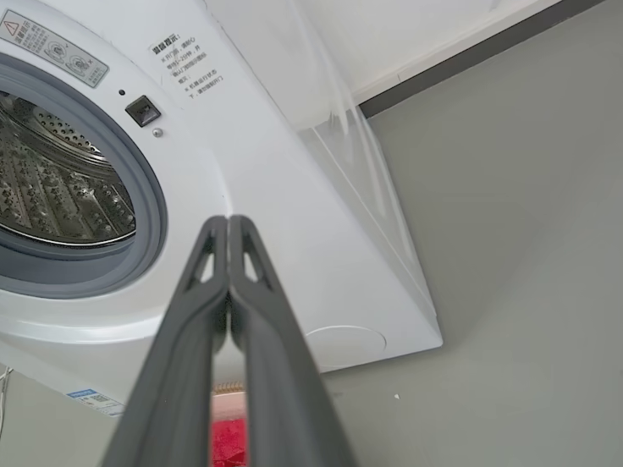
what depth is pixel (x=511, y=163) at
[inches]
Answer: 29.0 in
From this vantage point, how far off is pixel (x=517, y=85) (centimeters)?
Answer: 83.1 cm
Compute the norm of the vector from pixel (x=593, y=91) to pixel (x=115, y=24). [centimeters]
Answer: 75.7 cm
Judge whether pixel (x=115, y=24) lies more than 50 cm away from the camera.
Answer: no
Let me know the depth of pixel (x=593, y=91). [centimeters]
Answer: 73.9 cm
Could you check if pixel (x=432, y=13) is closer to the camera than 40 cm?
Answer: no
